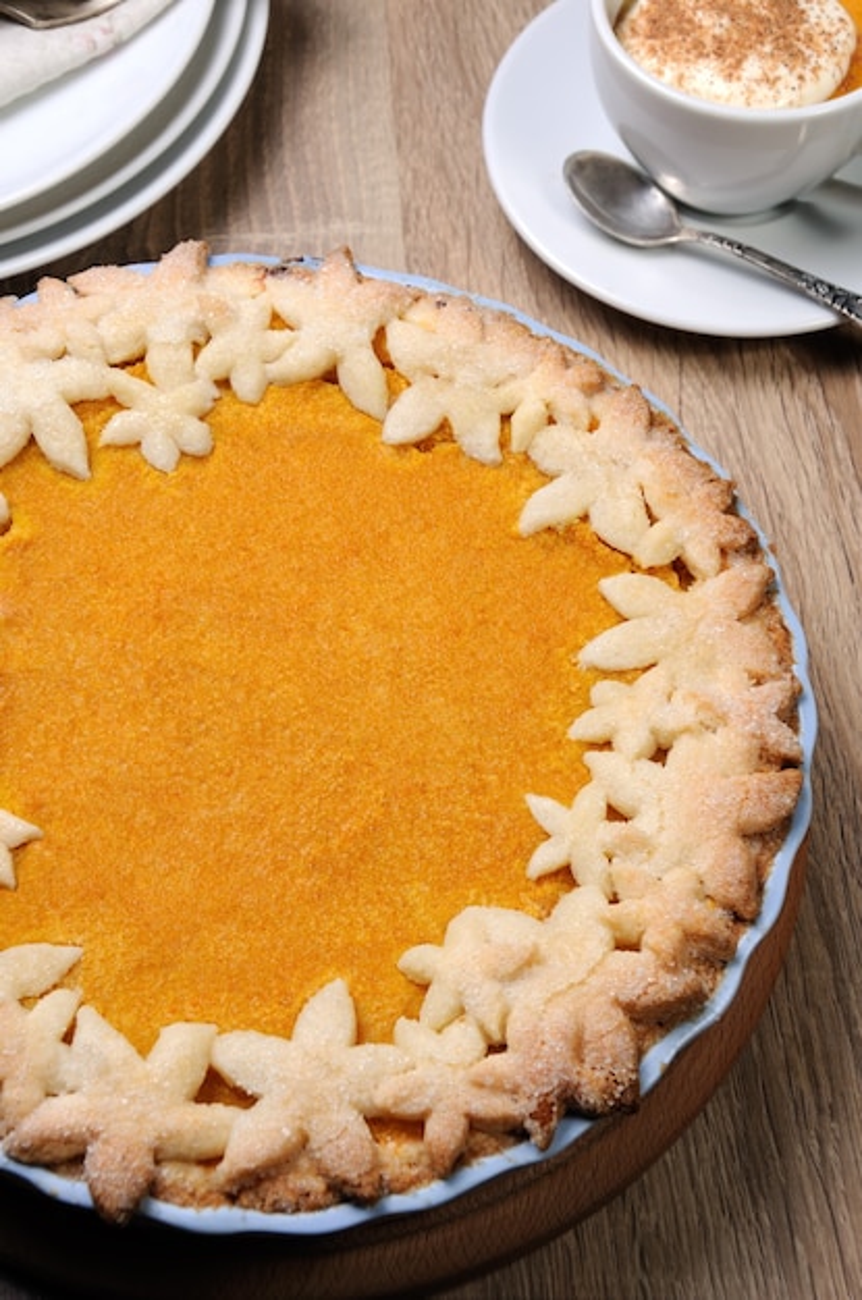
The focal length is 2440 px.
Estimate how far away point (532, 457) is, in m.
0.685
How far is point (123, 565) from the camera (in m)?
0.665
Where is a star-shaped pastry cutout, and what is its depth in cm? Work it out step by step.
Position in the image: (308, 1097)
Edge pixels: (287, 1166), (335, 981)
Span in the image = √((335 − 287)² + (1166 − 981)²) = 191 px
Real span ≈ 4.6 cm
Distance from the camera = focal length × real span ÷ span in the image = 2440 × 4.6 ÷ 191 = 58.8 cm
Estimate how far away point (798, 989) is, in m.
0.698
